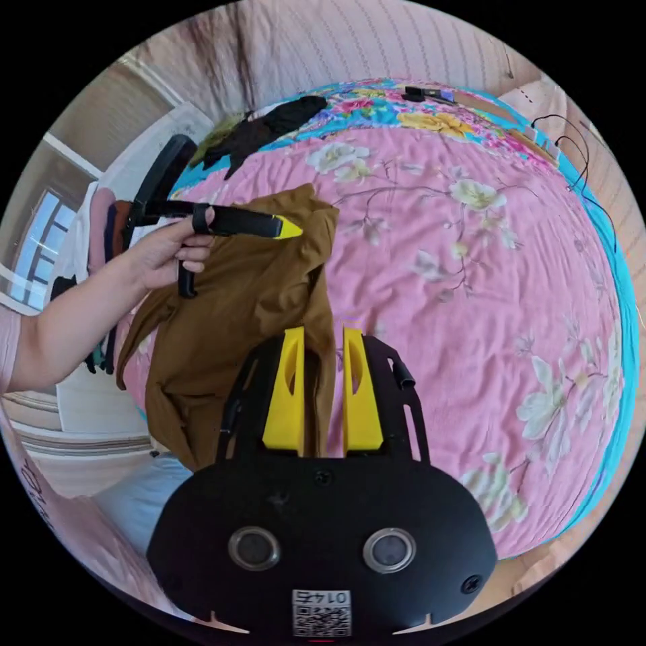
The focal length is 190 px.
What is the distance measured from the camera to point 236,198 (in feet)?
1.092

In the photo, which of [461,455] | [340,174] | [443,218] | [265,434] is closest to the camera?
[265,434]

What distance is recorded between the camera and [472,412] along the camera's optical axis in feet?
0.450

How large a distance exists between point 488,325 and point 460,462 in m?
0.142

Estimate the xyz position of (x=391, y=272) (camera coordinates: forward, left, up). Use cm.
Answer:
(19.6, -7.9, 6.4)

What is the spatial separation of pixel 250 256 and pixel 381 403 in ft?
0.896

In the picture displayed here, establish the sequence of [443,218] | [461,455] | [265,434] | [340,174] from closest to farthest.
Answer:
[265,434], [461,455], [443,218], [340,174]

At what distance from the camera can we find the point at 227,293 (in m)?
0.266

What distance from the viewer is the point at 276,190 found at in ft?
0.959

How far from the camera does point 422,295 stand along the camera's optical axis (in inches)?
7.09

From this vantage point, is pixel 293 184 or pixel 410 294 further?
pixel 293 184

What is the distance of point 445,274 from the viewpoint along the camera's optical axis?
17.7 centimetres

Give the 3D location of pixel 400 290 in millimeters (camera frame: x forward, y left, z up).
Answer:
(189, -85, 42)

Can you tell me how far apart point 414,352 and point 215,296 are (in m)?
0.288

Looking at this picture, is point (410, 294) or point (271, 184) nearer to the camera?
point (410, 294)

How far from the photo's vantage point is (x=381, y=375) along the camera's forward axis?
0.083m

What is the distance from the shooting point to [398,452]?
0.053 meters

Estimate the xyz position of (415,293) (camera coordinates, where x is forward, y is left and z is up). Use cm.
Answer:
(18.3, -10.0, 3.8)

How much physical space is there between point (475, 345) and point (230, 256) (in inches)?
13.88

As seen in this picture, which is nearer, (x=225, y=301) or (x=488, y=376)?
(x=488, y=376)

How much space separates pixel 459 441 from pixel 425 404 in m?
0.056

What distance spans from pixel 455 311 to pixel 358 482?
0.187 m

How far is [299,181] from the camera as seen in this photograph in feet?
0.909
